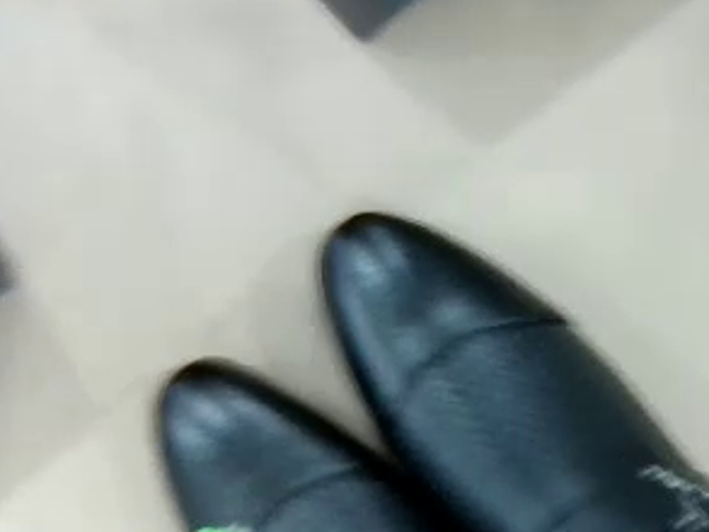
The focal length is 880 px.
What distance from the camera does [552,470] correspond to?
0.878 feet

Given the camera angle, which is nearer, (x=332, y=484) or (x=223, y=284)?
(x=332, y=484)

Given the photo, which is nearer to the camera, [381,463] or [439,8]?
[381,463]

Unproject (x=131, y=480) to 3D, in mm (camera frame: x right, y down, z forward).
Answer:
(-91, 84, 337)

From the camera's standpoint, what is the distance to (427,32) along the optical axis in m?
0.362

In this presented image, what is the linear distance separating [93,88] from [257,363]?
0.138m

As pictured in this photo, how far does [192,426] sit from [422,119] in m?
0.153

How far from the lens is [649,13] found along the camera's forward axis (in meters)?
0.361

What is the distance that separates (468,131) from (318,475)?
0.152 metres

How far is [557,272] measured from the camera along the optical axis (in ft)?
1.133

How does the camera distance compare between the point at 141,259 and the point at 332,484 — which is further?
the point at 141,259

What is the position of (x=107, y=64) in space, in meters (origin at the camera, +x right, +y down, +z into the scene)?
(-0.108, -0.086, 0.364)

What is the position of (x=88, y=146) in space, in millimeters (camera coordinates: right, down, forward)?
(-113, -50, 359)

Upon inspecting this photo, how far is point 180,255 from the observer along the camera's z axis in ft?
1.150

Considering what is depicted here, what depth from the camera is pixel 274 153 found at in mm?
356

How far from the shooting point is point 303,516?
0.289 m

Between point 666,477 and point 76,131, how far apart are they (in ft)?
0.884

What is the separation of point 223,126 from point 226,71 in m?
0.025

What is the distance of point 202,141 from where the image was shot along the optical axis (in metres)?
0.358

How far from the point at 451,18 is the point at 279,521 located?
0.707ft

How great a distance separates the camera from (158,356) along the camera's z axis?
344 millimetres
